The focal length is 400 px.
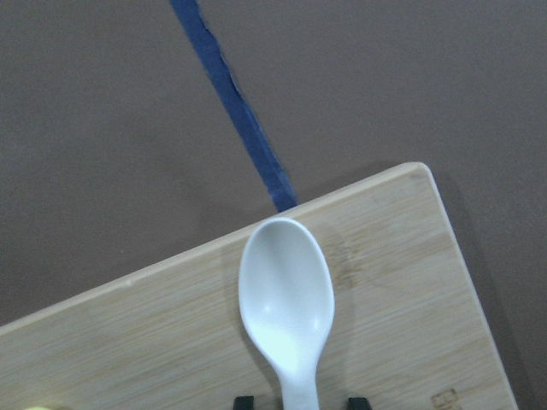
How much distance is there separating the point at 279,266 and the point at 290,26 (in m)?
0.095

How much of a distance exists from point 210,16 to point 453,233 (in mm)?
127

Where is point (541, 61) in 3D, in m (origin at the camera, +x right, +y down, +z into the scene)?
(0.110, -0.060, 0.162)

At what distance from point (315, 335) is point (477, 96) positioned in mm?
116

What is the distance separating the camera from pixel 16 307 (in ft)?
0.530

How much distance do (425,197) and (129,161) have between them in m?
0.116

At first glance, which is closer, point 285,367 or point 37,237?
point 285,367

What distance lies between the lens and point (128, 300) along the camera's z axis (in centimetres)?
14.8

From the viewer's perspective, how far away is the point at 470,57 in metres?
0.161

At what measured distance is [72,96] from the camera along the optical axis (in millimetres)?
158

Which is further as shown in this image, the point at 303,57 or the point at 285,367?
the point at 303,57

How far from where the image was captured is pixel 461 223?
0.164 m

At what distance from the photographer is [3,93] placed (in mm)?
157

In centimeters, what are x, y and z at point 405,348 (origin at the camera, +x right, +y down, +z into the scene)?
(5.0, 5.4, 15.1)

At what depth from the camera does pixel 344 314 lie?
0.149 m

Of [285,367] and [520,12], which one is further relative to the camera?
[520,12]

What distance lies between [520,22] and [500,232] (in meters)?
0.086

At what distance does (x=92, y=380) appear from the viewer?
0.488 ft

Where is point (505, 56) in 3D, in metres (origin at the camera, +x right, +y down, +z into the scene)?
(0.095, -0.062, 0.162)

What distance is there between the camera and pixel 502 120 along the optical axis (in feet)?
0.534

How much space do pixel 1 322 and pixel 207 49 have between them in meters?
0.139
